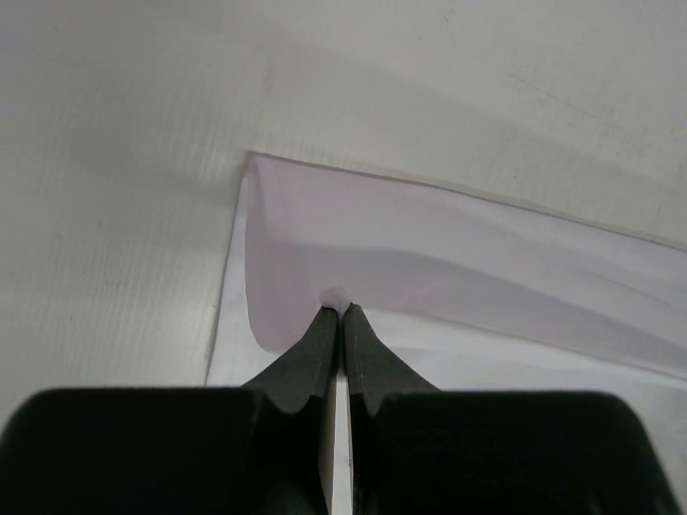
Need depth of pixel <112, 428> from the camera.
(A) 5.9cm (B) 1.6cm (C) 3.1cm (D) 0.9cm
(C) 3.1cm
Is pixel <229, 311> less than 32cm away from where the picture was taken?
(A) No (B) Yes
(B) Yes
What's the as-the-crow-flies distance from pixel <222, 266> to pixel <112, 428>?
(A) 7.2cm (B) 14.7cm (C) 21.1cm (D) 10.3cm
(C) 21.1cm
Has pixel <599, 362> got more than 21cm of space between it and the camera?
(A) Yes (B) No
(A) Yes
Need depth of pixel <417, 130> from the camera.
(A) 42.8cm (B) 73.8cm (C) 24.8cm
(C) 24.8cm
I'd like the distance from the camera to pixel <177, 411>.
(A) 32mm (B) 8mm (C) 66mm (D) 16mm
(A) 32mm
